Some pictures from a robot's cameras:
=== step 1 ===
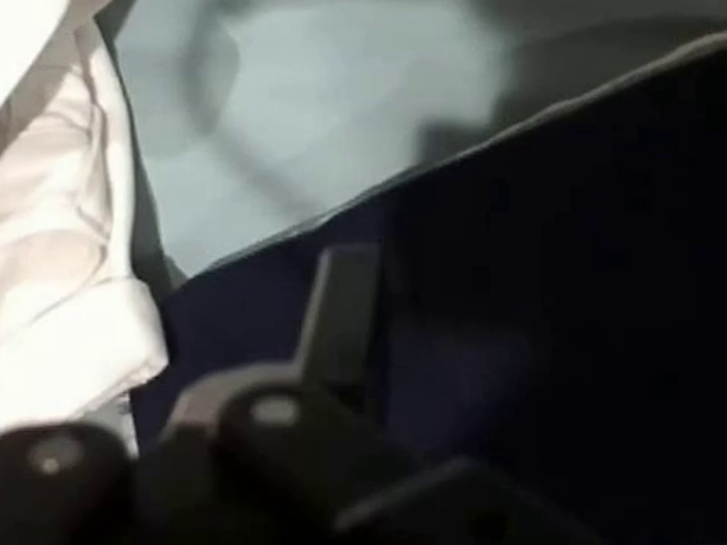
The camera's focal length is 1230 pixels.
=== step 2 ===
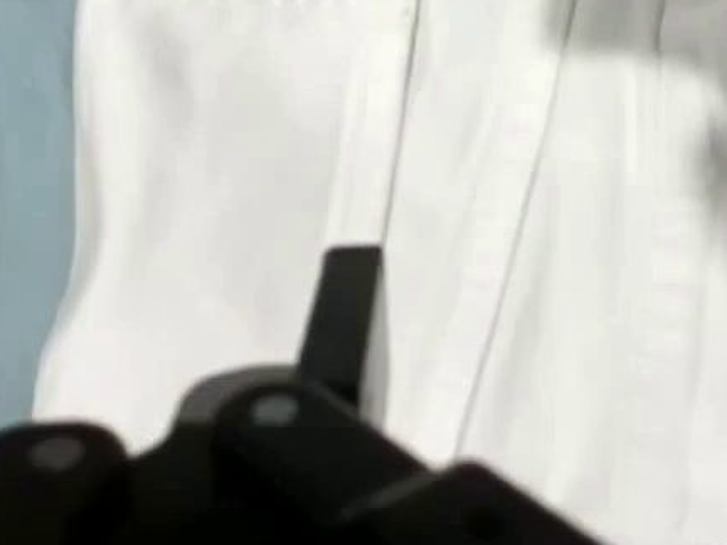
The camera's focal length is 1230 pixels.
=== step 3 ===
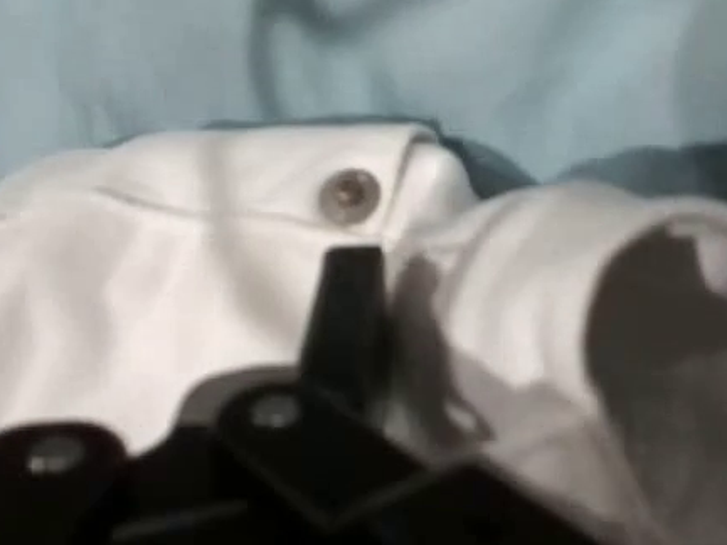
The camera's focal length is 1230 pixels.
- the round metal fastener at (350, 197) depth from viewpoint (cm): 20.3
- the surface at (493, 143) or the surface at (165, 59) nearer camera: surface at (493, 143)
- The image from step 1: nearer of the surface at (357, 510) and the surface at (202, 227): surface at (357, 510)
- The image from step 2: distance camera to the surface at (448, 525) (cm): 9.3
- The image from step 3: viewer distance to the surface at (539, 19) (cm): 19.0
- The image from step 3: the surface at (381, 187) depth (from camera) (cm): 19.8
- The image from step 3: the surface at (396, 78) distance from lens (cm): 21.0
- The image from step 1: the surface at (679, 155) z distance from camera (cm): 30.0
